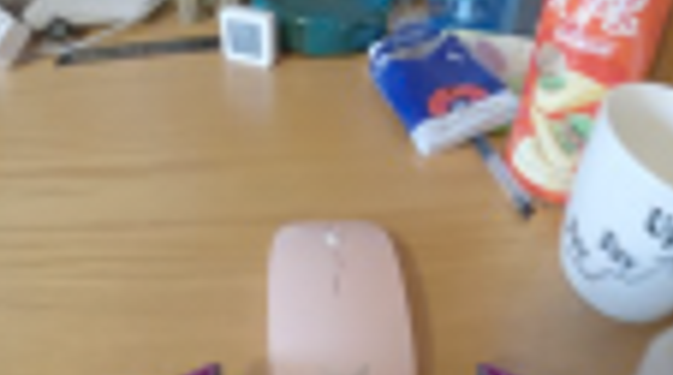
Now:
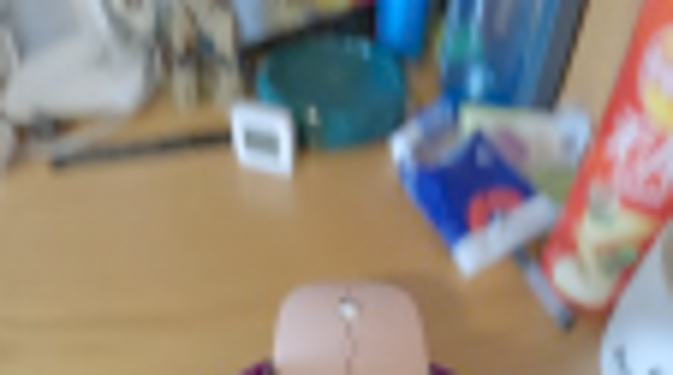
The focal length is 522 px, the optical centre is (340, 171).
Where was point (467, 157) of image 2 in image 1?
[436, 54]
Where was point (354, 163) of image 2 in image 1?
[334, 67]
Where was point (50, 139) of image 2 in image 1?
[61, 40]
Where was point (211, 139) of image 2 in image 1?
[205, 42]
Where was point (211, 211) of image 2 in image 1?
[191, 94]
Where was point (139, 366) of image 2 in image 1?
[93, 206]
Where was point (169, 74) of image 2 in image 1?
out of view
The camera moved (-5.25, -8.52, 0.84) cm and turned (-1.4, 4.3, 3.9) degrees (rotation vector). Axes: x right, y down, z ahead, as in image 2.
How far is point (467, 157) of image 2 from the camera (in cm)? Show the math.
In image 1: (436, 54)
Lens distortion: small
With the camera's turn undone = (436, 54) rotated by (1.4, -4.3, -3.9) degrees = (388, 37)
Disparity in y = 37 - 157 = -120 px
Pixels from centre = 37 - 171 = -134 px
Depth = (focal length * move down - pixels from centre * move ahead) / disparity = (522 * (-8.52) - (-134) * 0.84) / (-120) = (-4447.44 - (-112.56)) / (-120) = -4334.88 / (-120) = 36.1 cm
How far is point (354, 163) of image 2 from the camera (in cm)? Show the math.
In image 1: (334, 67)
Lens distortion: small
With the camera's turn undone = (334, 67) rotated by (1.4, -4.3, -3.9) degrees = (287, 55)
Disparity in y = 55 - 163 = -108 px
Pixels from centre = 55 - 171 = -116 px
Depth = (focal length * move down - pixels from centre * move ahead) / disparity = (522 * (-8.52) - (-116) * 0.84) / (-108) = (-4447.44 - (-97.44)) / (-108) = -4350 / (-108) = 40.3 cm
